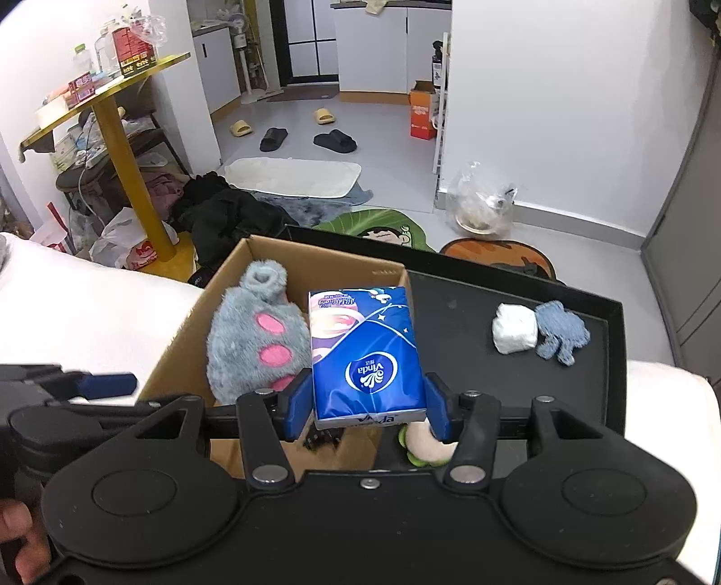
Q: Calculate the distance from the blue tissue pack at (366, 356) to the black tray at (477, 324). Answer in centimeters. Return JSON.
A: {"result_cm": 22.8}
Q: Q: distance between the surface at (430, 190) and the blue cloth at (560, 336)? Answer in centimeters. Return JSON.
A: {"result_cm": 113.5}
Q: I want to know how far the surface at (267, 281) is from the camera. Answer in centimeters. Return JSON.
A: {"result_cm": 28.9}
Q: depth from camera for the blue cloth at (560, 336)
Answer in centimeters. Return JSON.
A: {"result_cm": 30.0}
